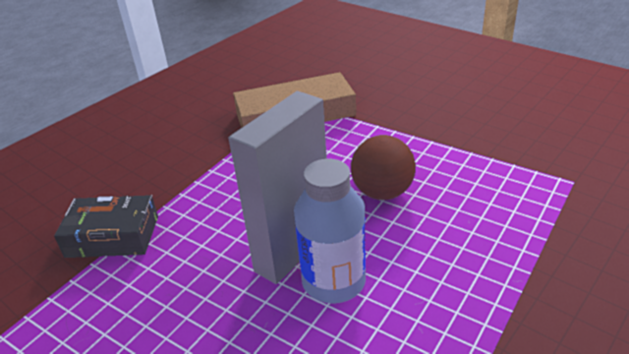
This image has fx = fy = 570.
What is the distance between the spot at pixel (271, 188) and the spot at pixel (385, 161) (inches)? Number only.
4.8

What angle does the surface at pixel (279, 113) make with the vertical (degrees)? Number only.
90

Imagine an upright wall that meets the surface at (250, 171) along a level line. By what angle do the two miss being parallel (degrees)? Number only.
0

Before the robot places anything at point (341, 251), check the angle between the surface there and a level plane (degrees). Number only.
90

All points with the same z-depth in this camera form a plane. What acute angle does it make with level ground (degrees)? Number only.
52

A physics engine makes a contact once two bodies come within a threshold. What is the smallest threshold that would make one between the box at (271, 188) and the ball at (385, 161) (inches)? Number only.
1.5

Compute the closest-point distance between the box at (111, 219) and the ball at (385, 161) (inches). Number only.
6.8

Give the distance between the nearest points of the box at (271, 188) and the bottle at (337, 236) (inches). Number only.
0.3

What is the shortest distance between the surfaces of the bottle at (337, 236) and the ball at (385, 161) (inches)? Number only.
2.3

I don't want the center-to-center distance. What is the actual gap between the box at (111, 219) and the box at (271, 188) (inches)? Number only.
3.7

